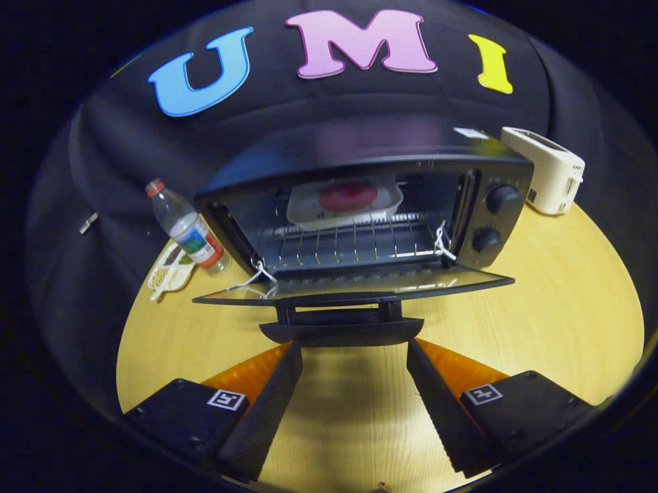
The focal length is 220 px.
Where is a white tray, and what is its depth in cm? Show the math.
Position in the image: (389, 202)
Edge pixels: (286, 209), (402, 196)
Size in the image = sqrt((402 - 286)**2 + (209 - 196)**2) = 117 px
Actual size ~ 18.2 cm
Depth = focal length * actual size / size in the image = 220 * 18.2 / 117 = 34.2 cm
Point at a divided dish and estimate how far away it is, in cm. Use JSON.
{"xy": [170, 272], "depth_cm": 29.4}
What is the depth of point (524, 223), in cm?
31.4
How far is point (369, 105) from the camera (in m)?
0.480
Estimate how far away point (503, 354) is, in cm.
17.1
